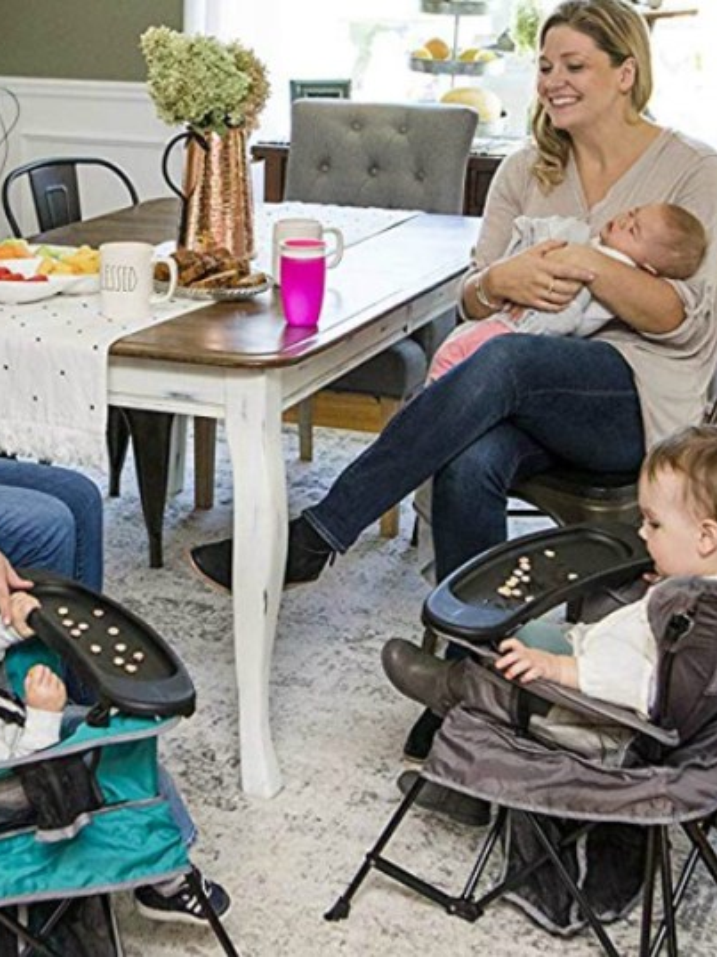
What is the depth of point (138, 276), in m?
2.764
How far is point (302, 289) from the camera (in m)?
2.730
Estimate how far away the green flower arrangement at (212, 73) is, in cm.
314.8
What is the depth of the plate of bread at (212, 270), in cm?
295.3
